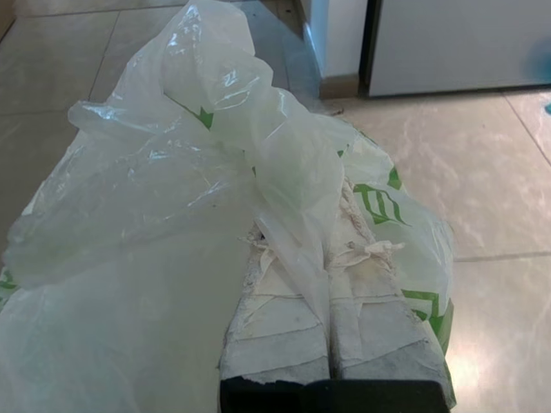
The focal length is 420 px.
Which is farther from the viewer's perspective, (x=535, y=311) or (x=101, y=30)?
(x=101, y=30)

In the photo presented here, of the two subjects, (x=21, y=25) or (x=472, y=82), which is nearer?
(x=472, y=82)

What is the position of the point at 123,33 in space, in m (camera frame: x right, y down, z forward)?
(-0.552, -0.626, 1.492)

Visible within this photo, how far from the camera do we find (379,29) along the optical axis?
3.334ft

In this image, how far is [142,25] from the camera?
1529mm

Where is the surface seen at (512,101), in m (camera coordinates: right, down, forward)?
(0.664, -0.296, 1.169)

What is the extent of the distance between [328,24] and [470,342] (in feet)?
2.606

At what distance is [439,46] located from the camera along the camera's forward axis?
1.063m

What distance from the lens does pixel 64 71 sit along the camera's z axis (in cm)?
135.2

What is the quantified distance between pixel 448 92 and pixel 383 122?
9.43 inches

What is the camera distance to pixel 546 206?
93.2 cm

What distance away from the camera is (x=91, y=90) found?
127.5cm

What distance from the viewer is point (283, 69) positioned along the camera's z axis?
130.4 centimetres

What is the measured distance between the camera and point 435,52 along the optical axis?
1075mm

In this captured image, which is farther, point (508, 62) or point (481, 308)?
point (508, 62)

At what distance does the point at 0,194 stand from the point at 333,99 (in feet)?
2.991

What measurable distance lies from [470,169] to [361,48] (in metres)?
0.420

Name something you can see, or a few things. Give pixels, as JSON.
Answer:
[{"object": "trash bag", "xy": [162, 185]}]
